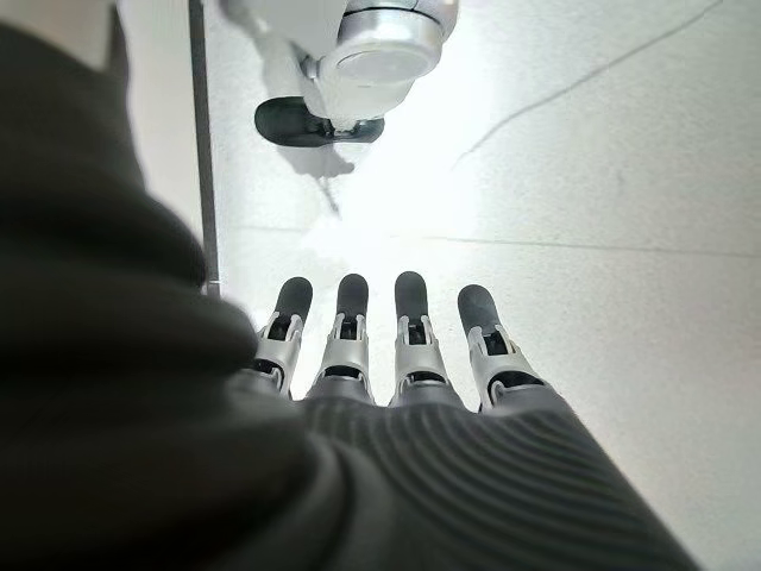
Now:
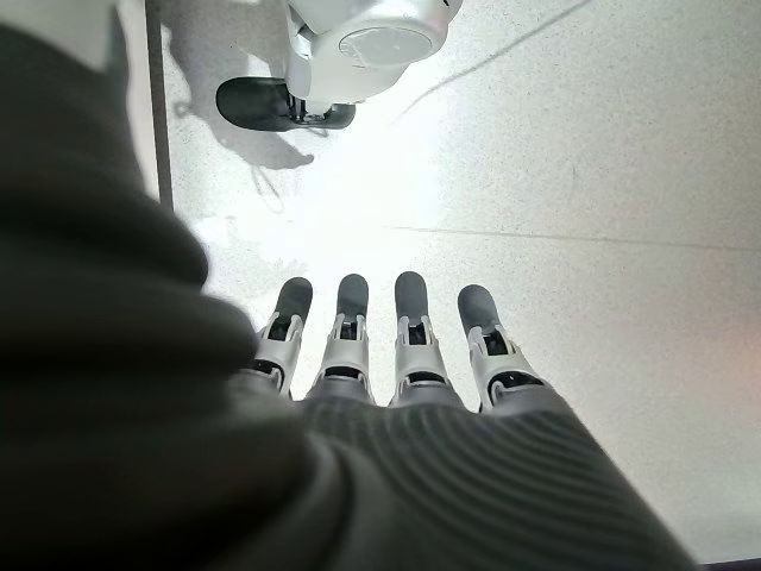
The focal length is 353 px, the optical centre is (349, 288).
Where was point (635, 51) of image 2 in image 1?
[687, 50]
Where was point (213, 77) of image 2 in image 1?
[252, 99]
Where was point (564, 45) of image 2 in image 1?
[606, 47]
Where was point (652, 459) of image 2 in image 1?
[713, 493]
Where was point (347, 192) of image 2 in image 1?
[377, 202]
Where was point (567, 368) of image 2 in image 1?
[615, 388]
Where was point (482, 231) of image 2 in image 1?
[517, 241]
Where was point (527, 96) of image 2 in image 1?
[566, 101]
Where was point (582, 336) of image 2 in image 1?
[632, 354]
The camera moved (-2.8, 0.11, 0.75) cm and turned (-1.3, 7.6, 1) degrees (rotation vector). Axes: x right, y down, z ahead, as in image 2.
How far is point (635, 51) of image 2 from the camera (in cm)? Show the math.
In image 1: (687, 50)
Lens distortion: too large to triangulate
Estimated depth: about 51.9 cm
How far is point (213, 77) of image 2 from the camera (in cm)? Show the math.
In image 1: (252, 99)
Lens distortion: small
With the camera's turn undone = (252, 99) rotated by (1.3, -7.6, -1) degrees = (194, 81)
Disparity in x = 194 - 213 = -19 px
Pixels from centre = 194 - 349 = -155 px
Depth = (focal length * move right - pixels from centre * move ahead) / disparity = (353 * (-2.8) - (-155) * 0.75) / (-19) = (-988.4 - (-116.25)) / (-19) = -872.15 / (-19) = 45.9 cm
